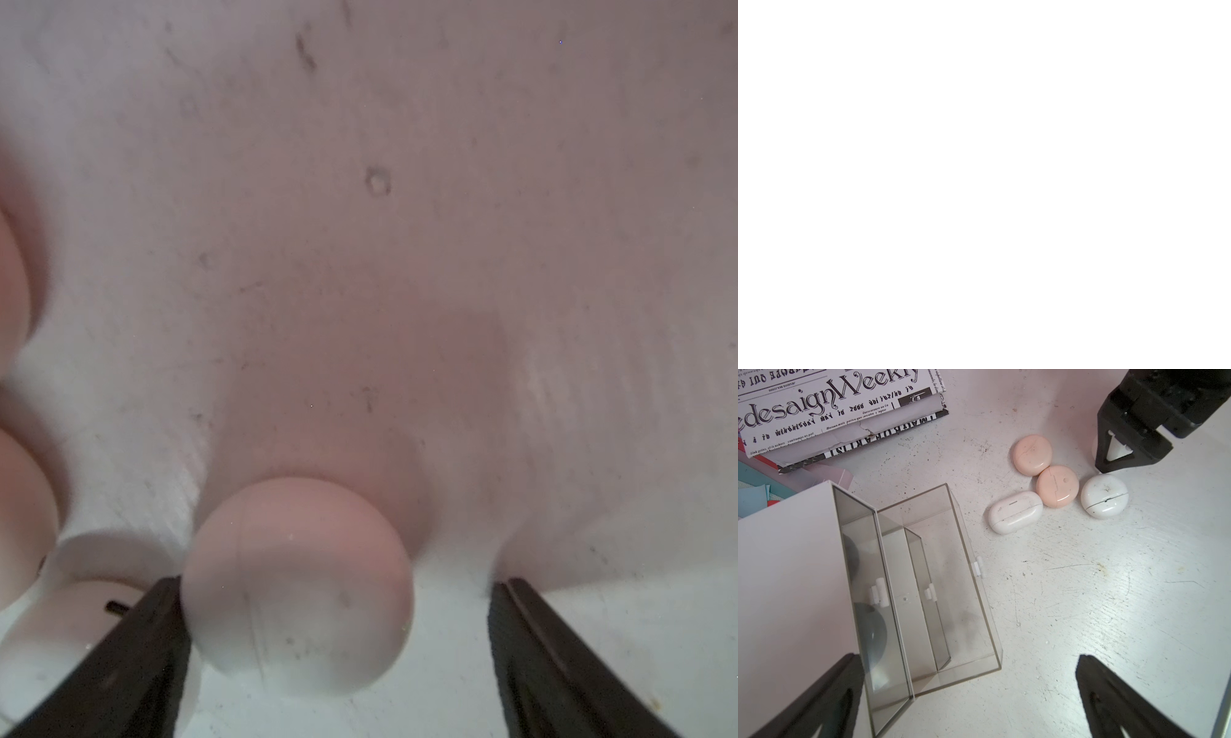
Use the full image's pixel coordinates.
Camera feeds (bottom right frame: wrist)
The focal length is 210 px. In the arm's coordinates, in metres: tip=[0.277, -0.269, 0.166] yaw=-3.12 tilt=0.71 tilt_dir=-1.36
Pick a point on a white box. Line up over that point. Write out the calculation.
White box: pixel (761, 593)
Where the gripper would land: (1000, 626)
Gap right in the picture ≈ -0.147 m
Gap up in the picture ≈ 0.033 m
Picture right, in the arm's axes = (cos(yaw), sin(yaw)) = (cos(-3.12), sin(-3.12)) = (-1.000, -0.022)
Picture up, in the arm's axes = (-sin(yaw), cos(yaw)) = (0.022, -1.000)
Move = gap right × picture right + gap up × picture up = -0.147 × (-1.000, -0.022) + 0.033 × (0.022, -1.000) = (0.148, -0.030) m
New position = tip + move = (0.277, -0.269) + (0.148, -0.030) = (0.425, -0.299) m
Length of the move = √(0.148² + (-0.030)²) = 0.151 m
Lined up already (within 0.02 m)? 0.151 ≥ 0.02, so no
